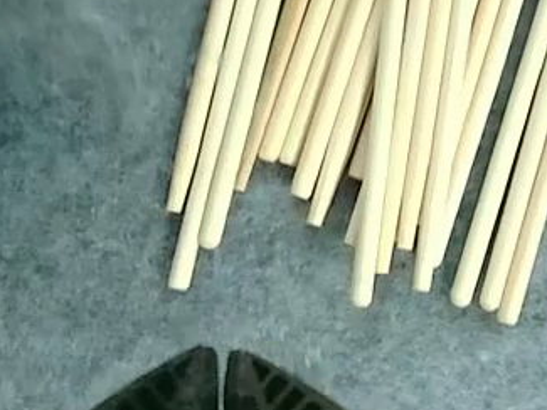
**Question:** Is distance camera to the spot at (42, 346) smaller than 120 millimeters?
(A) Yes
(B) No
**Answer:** (B) No

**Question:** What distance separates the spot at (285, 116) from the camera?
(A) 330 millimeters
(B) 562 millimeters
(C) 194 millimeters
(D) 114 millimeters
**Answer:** (C) 194 millimeters

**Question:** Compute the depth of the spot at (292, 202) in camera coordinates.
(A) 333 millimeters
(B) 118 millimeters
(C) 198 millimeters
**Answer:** (C) 198 millimeters

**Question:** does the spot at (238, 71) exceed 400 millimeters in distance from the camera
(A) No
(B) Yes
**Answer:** (A) No

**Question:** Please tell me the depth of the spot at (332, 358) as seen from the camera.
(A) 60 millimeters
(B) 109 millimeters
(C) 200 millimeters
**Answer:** (C) 200 millimeters

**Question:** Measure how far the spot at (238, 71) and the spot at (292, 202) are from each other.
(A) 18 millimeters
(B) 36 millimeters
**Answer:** (B) 36 millimeters

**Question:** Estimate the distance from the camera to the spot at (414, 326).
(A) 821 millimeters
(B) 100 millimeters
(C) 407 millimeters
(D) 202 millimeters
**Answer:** (D) 202 millimeters

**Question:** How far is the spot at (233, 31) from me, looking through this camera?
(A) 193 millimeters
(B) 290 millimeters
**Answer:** (A) 193 millimeters

